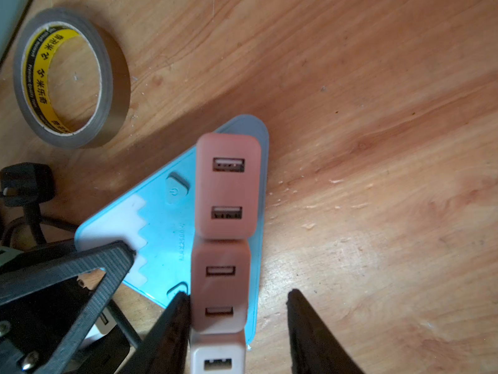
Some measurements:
Question: A scan reads the image's pixels row by row starting from the bottom. Which does it reach first, the tape roll at pixel (x=72, y=81) or the white plug at pixel (x=218, y=352)?
Answer: the white plug

Question: In a copy of this image mirrored top-to-bottom, is the white plug at pixel (x=218, y=352) to the left or right of the tape roll at pixel (x=72, y=81)?
Answer: right

Question: Scanning the picture left to right like English text, which would you reach first, the tape roll at pixel (x=72, y=81) or the white plug at pixel (x=218, y=352)?
Answer: the tape roll

Question: If someone viewed this photo upside down, would the tape roll at pixel (x=72, y=81) look higher than the white plug at pixel (x=218, y=352) to them?
Answer: no

